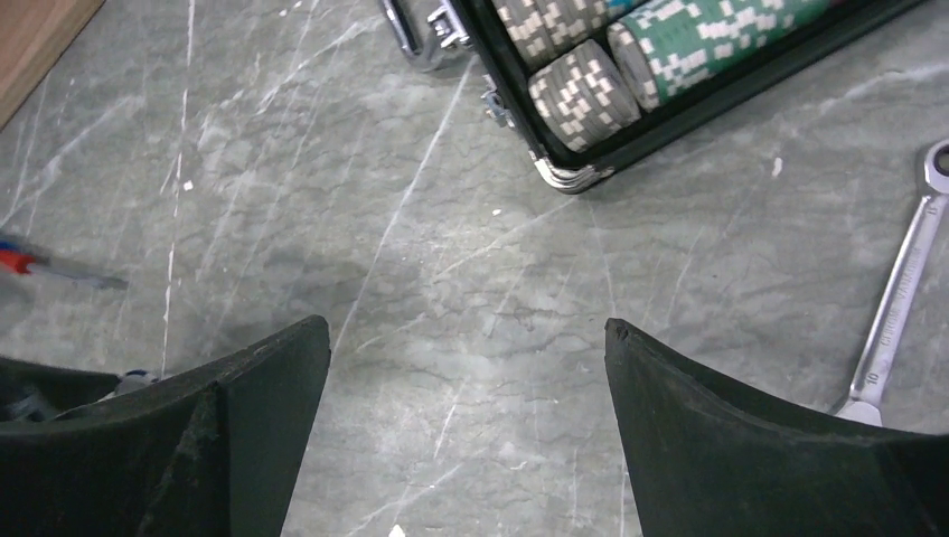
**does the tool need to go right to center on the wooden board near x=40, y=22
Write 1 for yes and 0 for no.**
0

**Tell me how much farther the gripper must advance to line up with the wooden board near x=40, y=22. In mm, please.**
approx. 251 mm

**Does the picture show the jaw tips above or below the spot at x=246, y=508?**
above

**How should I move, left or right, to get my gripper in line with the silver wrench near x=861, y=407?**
right

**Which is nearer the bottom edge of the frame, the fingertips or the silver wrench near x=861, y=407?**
the silver wrench near x=861, y=407

